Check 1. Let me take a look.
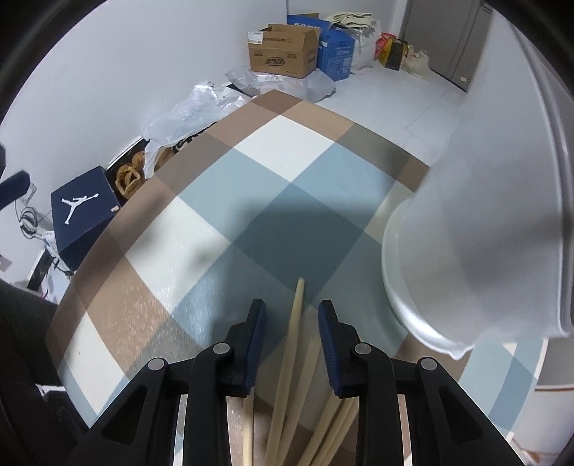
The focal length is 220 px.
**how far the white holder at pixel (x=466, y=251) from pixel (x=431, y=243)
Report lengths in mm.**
21 millimetres.

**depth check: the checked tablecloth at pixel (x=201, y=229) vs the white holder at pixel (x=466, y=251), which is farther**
The checked tablecloth.

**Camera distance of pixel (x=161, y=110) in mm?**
630 millimetres.

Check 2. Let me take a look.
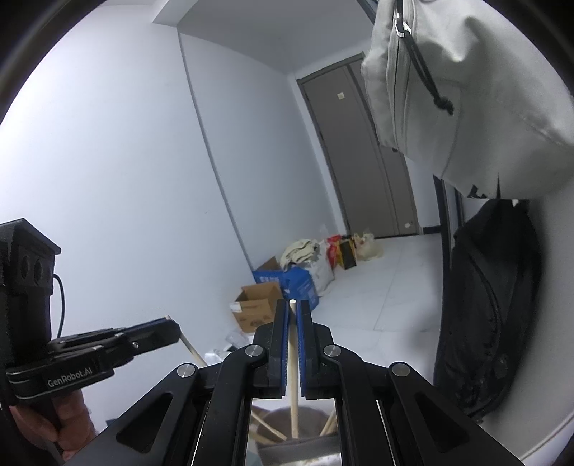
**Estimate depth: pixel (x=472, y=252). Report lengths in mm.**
226 millimetres.

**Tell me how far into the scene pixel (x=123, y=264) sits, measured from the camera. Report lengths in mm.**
782 millimetres.

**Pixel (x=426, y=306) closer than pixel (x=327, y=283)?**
Yep.

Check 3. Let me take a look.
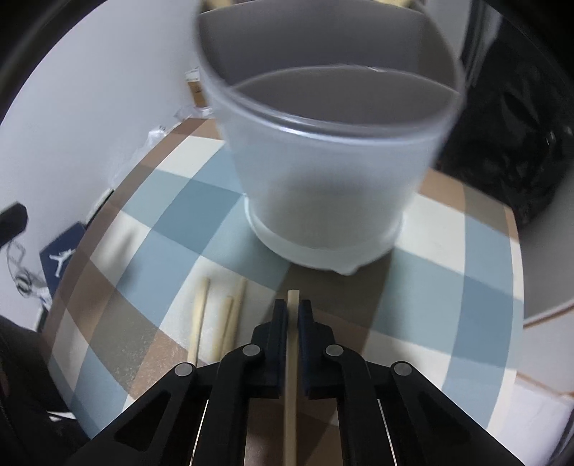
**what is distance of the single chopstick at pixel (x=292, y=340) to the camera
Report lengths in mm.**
117 millimetres.

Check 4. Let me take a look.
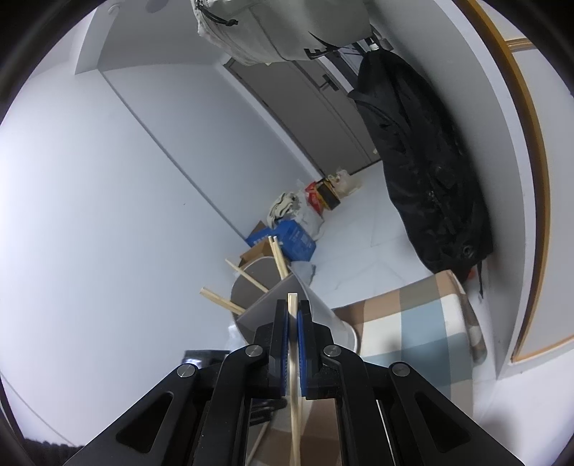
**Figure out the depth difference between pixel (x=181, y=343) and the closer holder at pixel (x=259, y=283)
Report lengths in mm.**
657 millimetres.

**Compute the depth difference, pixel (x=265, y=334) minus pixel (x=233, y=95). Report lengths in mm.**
-1846 millimetres.

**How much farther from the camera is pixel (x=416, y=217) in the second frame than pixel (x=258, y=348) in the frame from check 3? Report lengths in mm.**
1935 millimetres.

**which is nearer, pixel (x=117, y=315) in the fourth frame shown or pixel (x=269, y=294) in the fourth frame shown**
Pixel (x=269, y=294) in the fourth frame shown.

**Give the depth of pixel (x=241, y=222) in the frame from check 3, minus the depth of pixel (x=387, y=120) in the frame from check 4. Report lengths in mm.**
-72 millimetres.

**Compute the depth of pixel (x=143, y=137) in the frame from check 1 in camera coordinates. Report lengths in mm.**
633 millimetres.

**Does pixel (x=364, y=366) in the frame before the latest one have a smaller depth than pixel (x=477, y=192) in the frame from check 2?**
Yep.

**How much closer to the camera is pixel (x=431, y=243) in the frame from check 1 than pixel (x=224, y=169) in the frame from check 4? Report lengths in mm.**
1489 millimetres.

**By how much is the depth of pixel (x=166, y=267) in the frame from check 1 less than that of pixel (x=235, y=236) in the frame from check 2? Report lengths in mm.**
1206 millimetres.

